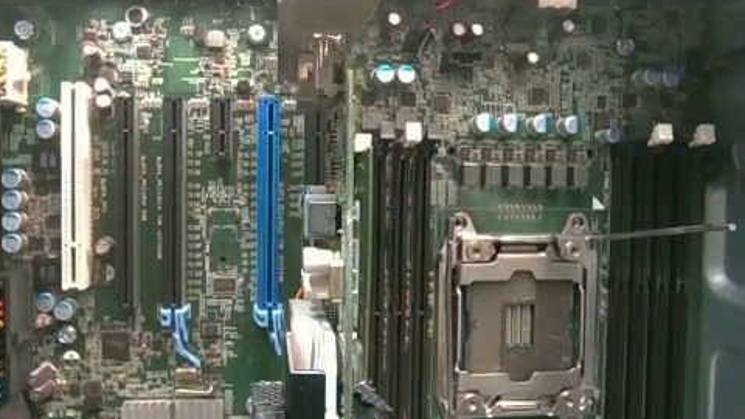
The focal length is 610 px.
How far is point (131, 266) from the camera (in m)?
0.259
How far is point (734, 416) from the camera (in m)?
0.272
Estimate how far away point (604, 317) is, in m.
0.285
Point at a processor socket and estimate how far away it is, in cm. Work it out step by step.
Pixel: (516, 298)
Opposite edges: (516, 235), (516, 416)
Size in pixels = 416 − 235 = 181 px
Physical size ≈ 8.4 cm
Distance = focal length × physical size ÷ size in pixels = 610 × 8.4 ÷ 181 = 28.3 cm
